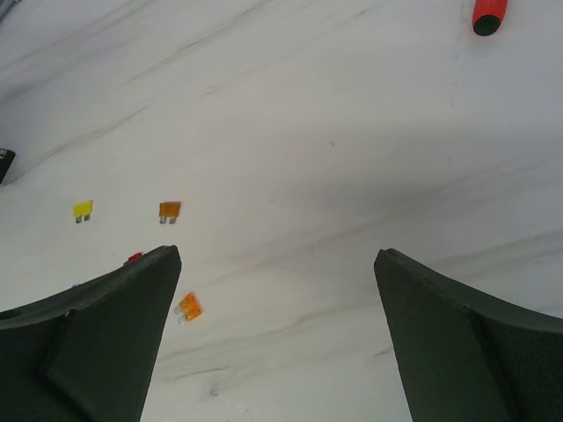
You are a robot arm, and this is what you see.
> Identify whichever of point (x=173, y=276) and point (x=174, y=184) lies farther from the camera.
Point (x=174, y=184).
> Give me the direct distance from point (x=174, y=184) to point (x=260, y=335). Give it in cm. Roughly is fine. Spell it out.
Sixteen centimetres.
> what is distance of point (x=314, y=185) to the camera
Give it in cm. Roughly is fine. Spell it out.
Twenty-eight centimetres.
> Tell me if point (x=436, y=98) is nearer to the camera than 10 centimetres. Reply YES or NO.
NO.
